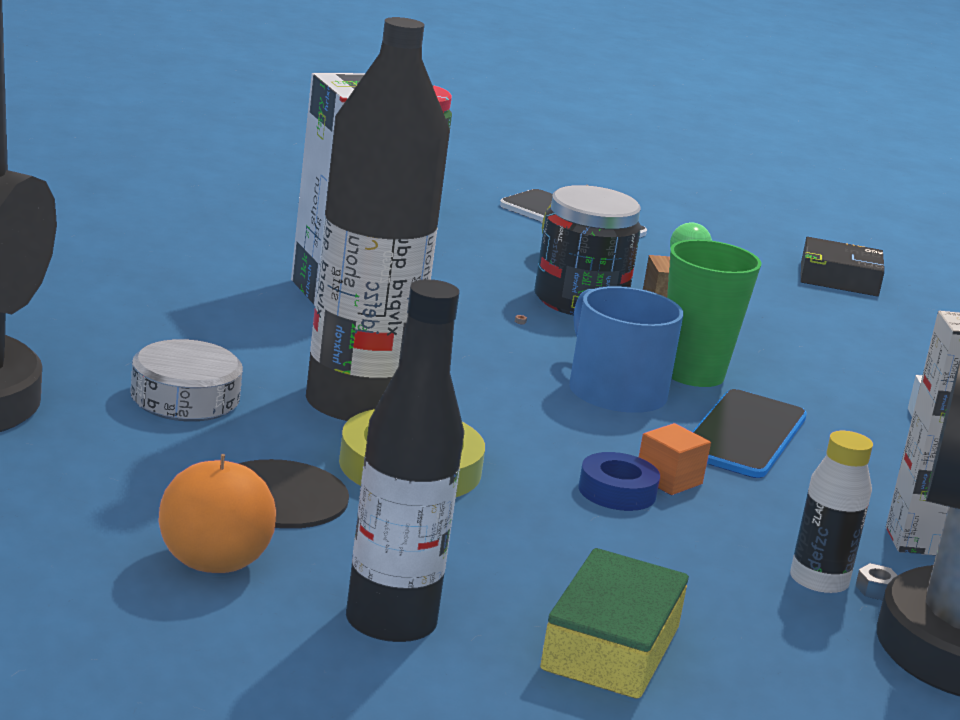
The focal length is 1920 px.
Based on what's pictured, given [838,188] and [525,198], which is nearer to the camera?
[525,198]

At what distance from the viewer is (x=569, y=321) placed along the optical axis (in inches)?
69.71

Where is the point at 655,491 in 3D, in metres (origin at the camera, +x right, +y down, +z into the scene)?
(0.132, 0.099, 1.446)

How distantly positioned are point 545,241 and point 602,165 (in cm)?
47.4

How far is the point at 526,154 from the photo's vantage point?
223.5cm

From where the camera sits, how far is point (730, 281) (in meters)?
1.62

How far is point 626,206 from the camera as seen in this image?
1773 mm

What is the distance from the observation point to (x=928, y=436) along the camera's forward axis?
4.571ft

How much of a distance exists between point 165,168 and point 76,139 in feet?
0.40

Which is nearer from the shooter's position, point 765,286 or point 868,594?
point 868,594

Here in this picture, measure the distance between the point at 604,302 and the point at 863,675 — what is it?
481 mm

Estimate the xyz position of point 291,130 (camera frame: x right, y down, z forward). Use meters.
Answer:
(-0.216, -0.262, 2.199)

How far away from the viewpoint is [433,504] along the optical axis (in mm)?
1190

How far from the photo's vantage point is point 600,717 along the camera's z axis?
1.18m

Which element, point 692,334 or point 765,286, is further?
point 765,286

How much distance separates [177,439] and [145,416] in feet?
0.14

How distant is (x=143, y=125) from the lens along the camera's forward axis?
7.031 ft
